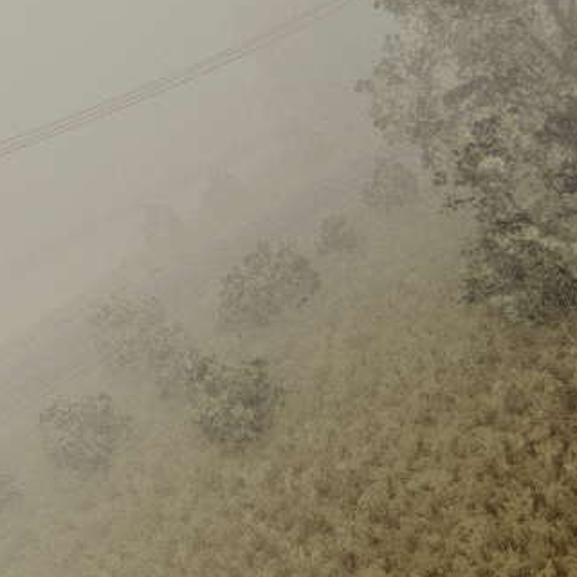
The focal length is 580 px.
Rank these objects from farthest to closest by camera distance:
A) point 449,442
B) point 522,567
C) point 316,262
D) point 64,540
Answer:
point 316,262 → point 64,540 → point 449,442 → point 522,567

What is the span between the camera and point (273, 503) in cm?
1585

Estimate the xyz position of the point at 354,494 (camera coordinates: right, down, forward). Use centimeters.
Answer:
(175, 508, 1483)

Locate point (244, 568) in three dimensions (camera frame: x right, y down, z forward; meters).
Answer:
(-0.90, 6.51, 14.54)

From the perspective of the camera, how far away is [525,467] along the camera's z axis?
1311 cm

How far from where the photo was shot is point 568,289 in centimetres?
1551

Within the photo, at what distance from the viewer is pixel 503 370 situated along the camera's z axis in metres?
15.8

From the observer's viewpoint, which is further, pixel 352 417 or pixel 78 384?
pixel 78 384

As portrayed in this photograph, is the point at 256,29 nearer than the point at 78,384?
No

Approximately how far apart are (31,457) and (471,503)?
1785cm

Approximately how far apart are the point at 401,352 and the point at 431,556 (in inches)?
313

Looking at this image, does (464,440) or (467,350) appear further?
(467,350)

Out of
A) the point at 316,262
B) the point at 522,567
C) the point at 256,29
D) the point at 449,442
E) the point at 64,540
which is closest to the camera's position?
the point at 522,567

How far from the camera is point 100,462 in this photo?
22394 mm

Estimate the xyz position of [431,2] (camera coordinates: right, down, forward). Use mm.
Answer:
(3207, -6396, 12020)

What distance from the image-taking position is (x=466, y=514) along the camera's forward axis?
1245cm

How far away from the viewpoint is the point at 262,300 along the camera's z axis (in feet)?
81.4

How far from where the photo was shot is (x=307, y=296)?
85.1 ft
